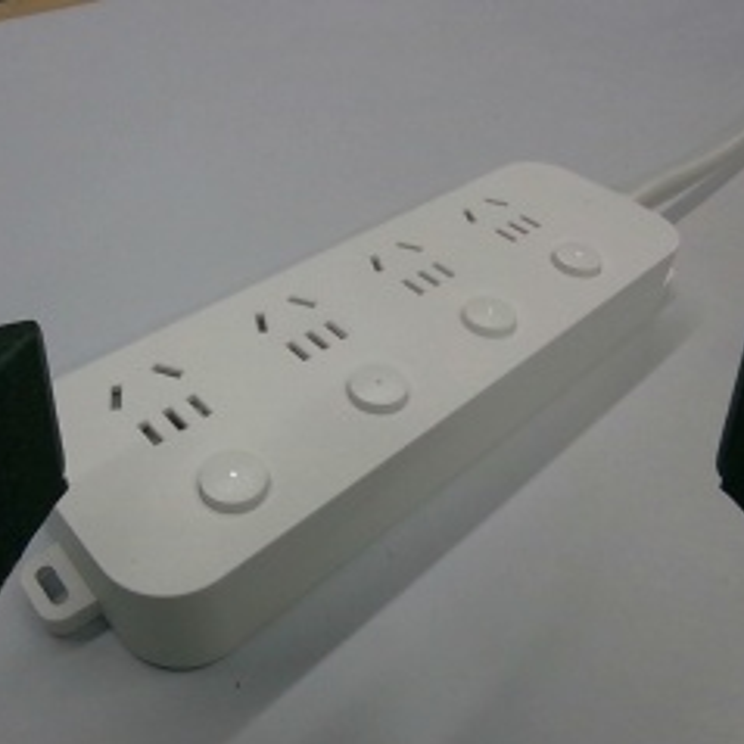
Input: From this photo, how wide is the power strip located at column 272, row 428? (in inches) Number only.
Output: 2.8
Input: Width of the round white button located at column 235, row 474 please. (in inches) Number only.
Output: 0.6
